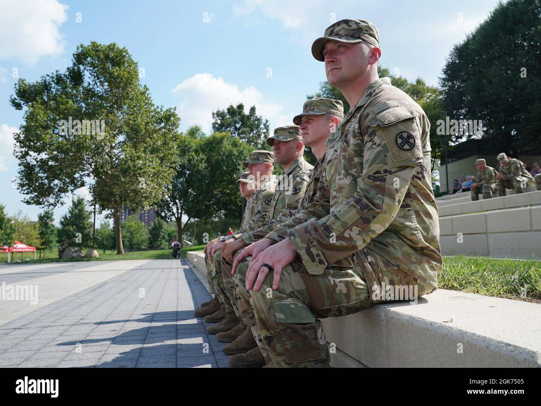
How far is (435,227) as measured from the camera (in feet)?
7.57

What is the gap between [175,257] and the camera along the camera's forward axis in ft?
101

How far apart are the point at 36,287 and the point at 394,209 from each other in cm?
1169

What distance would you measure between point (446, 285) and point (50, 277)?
48.0 ft

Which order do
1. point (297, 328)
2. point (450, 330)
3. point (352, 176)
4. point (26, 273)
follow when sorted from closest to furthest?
point (450, 330) < point (297, 328) < point (352, 176) < point (26, 273)

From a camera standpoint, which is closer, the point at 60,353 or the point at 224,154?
the point at 60,353

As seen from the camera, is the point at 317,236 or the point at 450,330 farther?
the point at 317,236

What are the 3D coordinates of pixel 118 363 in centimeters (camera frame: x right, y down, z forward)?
(-144, 152, 372)

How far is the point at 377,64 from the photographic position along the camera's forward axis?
2.83 metres

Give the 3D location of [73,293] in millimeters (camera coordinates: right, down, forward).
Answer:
(-4731, 2178, 9391)

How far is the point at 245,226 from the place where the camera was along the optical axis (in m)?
5.93

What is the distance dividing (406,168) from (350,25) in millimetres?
1189

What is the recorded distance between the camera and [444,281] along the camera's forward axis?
3.83m

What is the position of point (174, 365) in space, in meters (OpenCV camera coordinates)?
(-0.90, 1.52, 3.69)

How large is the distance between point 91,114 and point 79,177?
16.5ft

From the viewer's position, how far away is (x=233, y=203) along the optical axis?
44.5 m

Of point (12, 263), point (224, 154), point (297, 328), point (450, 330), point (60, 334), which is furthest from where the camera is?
point (224, 154)

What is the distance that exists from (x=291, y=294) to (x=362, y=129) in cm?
109

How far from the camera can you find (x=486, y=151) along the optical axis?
3453 centimetres

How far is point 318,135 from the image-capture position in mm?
4513

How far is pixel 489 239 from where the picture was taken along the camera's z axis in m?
9.27

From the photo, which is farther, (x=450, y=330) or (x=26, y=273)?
(x=26, y=273)
